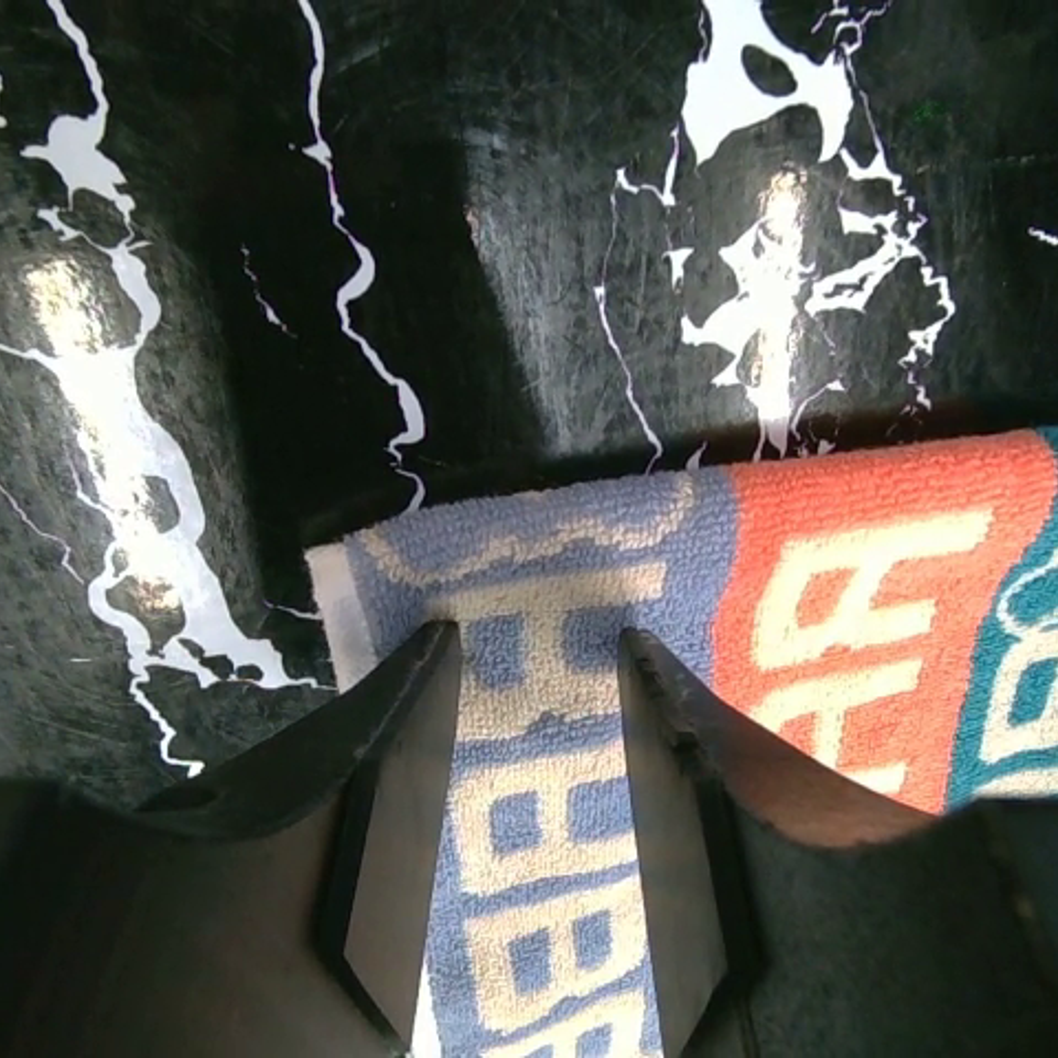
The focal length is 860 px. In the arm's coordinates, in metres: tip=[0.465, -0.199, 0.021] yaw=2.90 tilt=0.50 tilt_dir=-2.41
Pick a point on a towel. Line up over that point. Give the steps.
Towel: at (1006, 616)
Spot straight below the gripper: (532, 645)
Offset right in the picture: about 0.101 m
Offset up in the picture: about -0.008 m, ignoring height (the point only appears above the landing spot because of the viewpoint)
Picture right, in the arm's axes = (cos(yaw), sin(yaw)) = (cos(2.90), sin(2.90)) = (-0.971, 0.239)
Picture up, in the arm's axes = (-sin(yaw), cos(yaw)) = (-0.239, -0.971)
Move = offset right * picture right + offset up * picture up = 0.101 * (-0.971, 0.239) + (-0.008) * (-0.239, -0.971) = (-0.096, 0.032) m
Goal = tip + move = (0.465, -0.199) + (-0.096, 0.032) = (0.369, -0.167) m
Length of the move = sqrt((-0.096)^2 + 0.032^2) = 0.101 m
Lined up already (within 0.02 m)? 0.101 >= 0.02, so no
